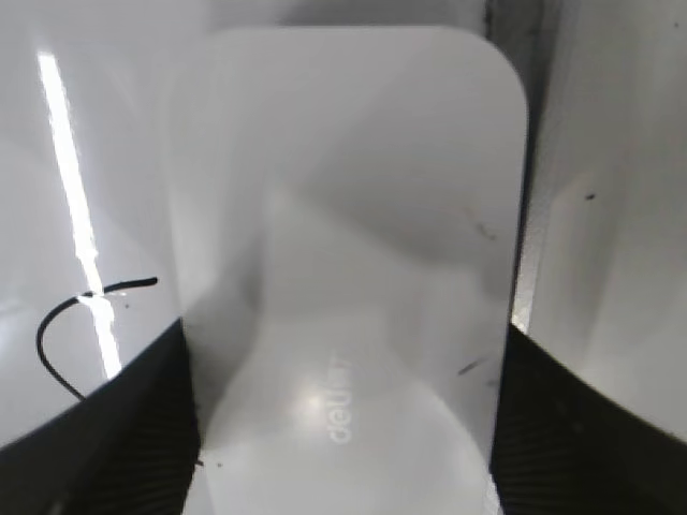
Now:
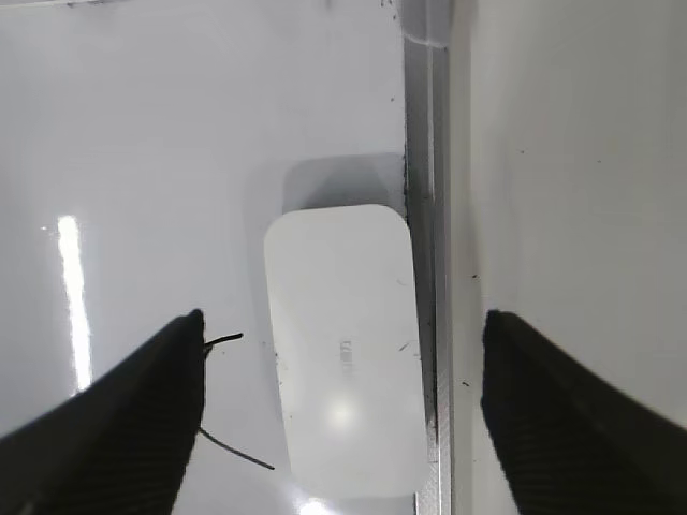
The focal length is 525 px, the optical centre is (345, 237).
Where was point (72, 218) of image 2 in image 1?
out of view
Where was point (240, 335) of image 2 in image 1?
[154, 280]
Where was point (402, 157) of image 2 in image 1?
out of view
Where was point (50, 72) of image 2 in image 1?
out of view
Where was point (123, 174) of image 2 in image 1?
out of view
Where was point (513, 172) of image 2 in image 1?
out of view
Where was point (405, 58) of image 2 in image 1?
out of view
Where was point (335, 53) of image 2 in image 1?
out of view
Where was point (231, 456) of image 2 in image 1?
hidden
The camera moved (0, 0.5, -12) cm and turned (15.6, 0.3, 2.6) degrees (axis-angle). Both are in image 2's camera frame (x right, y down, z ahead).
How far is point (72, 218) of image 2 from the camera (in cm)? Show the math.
Match in image 1: out of view, so can't triangulate
Depth ≈ 25.3 cm
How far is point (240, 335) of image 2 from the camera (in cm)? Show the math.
Match in image 1: (154, 280)
Lens distortion: small
Without the rotation = (154, 280) rotated by (-15.6, -0.3, -2.6) degrees = (144, 441)
Shift in y = 441 - 335 = 106 px
Pixels from centre = 441 - 237 = 204 px
Depth = (focal length · move down - pixels from centre · move ahead) / shift = (525 · 0.5 - 204 · (-12)) / 106 = (262.5 - (-2448)) / 106 = 2710.5 / 106 = 25.6 cm
